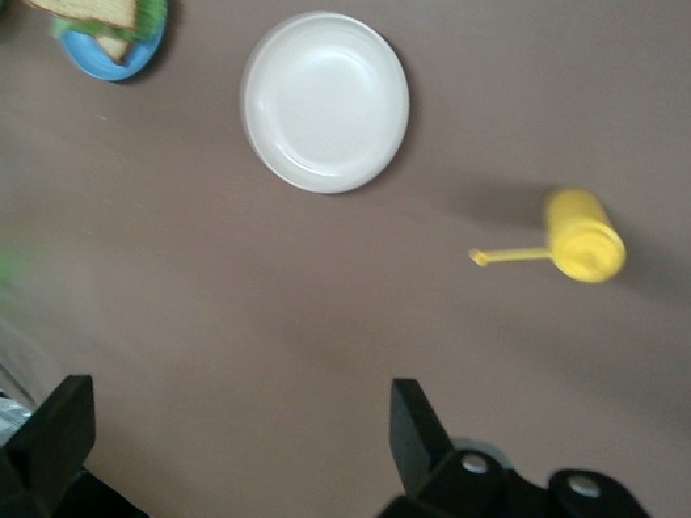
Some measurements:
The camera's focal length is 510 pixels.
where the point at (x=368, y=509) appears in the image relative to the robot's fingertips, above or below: Below
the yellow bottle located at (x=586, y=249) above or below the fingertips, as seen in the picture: Above
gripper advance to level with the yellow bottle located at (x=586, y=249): 21 centimeters
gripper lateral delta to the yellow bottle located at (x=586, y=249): Right by 24 centimeters
